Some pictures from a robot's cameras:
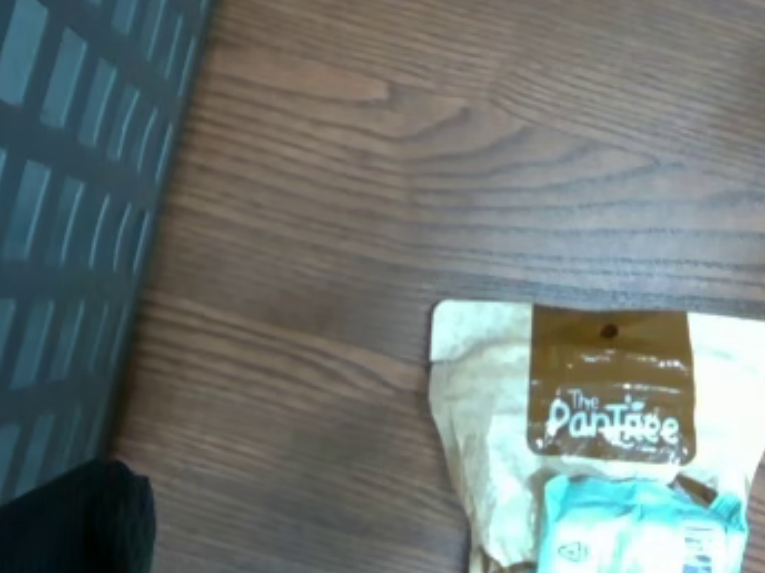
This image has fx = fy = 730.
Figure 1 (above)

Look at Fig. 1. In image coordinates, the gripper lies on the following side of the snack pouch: left.
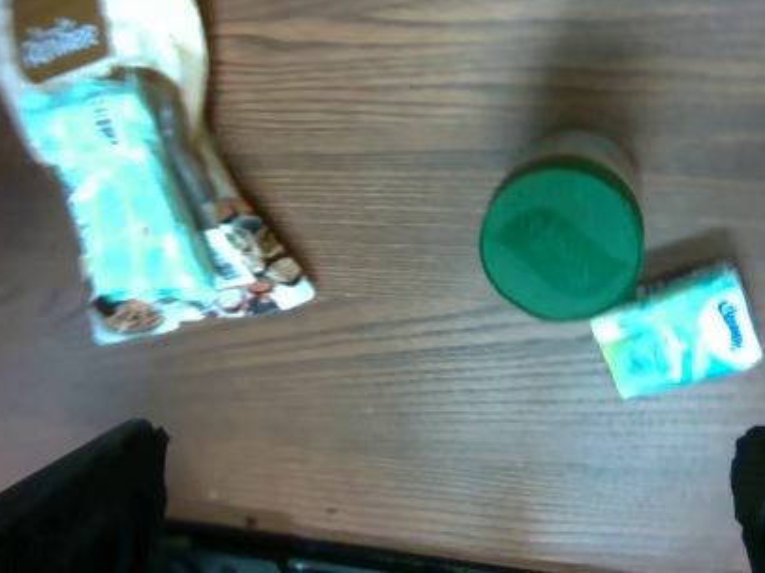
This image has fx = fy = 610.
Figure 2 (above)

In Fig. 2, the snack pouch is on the left.
